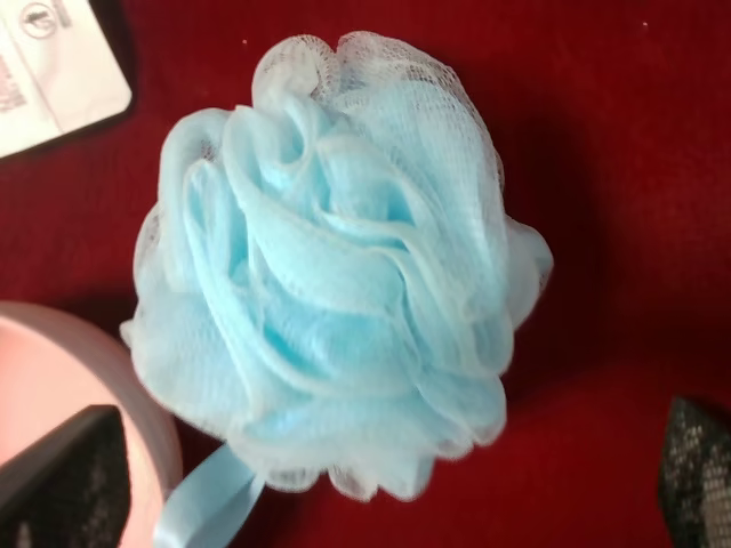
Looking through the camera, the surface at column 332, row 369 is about 19 cm away.
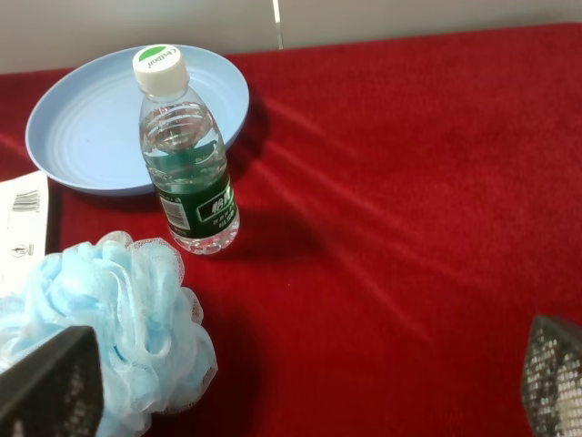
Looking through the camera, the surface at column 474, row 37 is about 64 cm away.
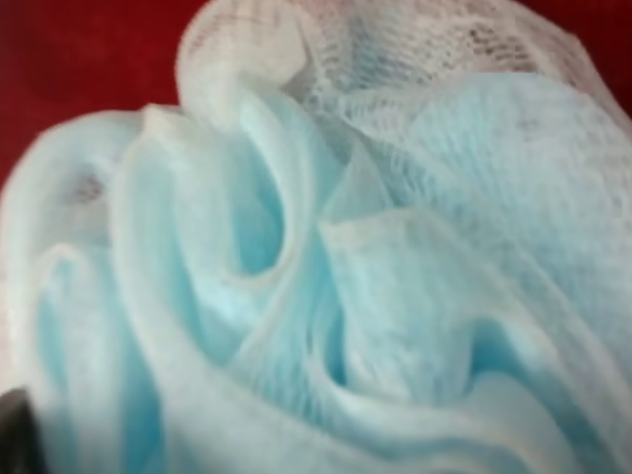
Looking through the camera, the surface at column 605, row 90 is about 17 cm away.
